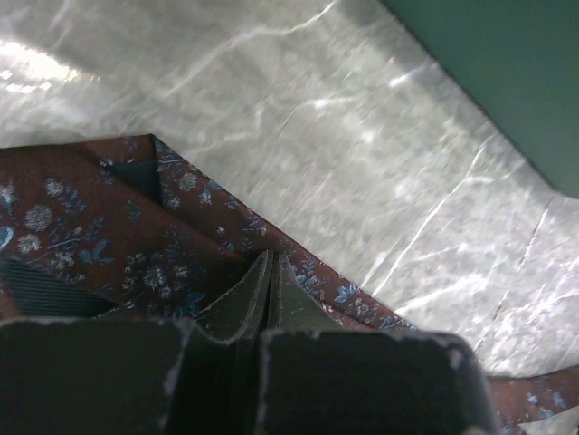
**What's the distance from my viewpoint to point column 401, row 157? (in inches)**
Approximately 7.1 in.

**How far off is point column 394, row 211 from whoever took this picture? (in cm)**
Approximately 18.8 cm.

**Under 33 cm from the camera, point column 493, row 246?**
Yes.

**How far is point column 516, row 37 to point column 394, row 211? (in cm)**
Approximately 9.0 cm.

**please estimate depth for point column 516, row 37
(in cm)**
Approximately 12.8 cm.

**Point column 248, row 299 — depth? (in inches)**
Approximately 3.7 in.

